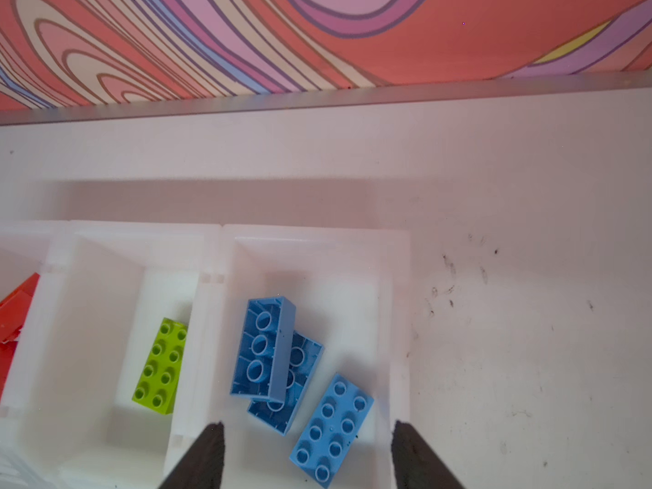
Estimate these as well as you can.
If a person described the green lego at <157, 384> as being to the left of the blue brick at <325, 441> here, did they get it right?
Yes

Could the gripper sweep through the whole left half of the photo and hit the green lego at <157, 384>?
Yes

